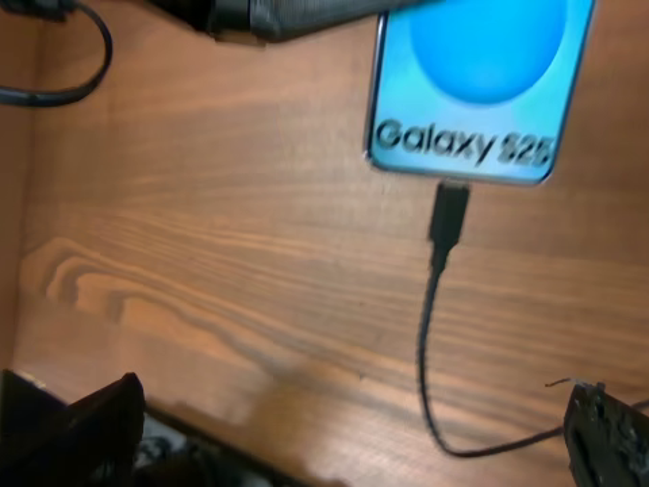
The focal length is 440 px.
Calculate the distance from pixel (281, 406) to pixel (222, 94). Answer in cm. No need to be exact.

34 cm

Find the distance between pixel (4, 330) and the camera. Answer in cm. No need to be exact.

79 cm

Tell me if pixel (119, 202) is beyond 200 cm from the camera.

no

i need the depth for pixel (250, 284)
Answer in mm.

449 mm

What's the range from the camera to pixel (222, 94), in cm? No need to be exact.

49 cm

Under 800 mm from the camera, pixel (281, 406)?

yes

